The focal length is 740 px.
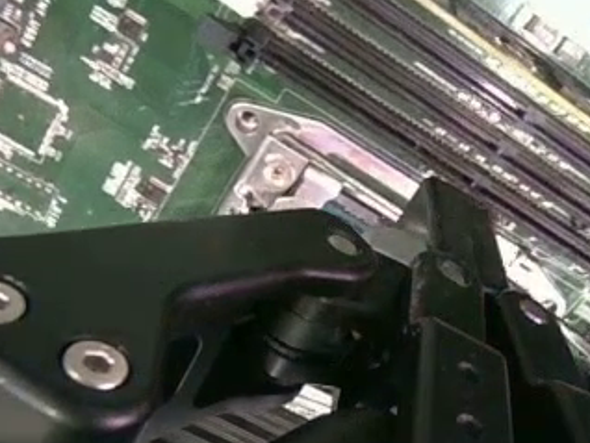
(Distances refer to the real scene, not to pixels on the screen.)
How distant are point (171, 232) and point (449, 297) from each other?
44 mm

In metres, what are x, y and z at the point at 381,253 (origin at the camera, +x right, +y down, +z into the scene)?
(0.015, 0.006, 0.128)

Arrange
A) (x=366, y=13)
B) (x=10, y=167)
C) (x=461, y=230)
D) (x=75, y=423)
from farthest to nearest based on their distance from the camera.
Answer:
1. (x=10, y=167)
2. (x=366, y=13)
3. (x=461, y=230)
4. (x=75, y=423)

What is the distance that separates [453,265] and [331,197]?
0.203ft

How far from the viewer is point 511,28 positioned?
16.6cm

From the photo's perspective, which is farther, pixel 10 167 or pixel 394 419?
pixel 10 167

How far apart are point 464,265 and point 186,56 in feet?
0.291

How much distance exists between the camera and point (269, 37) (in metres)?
0.169

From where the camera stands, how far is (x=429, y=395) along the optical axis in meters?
0.084

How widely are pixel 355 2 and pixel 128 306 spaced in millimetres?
104

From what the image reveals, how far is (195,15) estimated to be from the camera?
17.5 cm

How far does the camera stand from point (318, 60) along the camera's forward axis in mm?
173

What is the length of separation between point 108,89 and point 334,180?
58 millimetres

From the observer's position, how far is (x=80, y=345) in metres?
0.077

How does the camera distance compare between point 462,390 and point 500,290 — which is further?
point 500,290

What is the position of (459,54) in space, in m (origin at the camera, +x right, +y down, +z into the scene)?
(0.038, -0.039, 0.168)

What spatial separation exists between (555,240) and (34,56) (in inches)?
5.37

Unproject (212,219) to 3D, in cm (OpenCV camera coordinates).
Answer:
(-1.2, 0.0, 10.8)

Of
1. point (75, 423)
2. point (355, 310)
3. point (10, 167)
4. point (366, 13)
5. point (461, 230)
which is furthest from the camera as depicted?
point (10, 167)

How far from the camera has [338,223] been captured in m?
0.123

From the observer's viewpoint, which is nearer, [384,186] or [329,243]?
[329,243]

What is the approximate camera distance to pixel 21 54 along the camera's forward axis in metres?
0.184

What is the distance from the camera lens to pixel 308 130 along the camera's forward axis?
0.597 feet
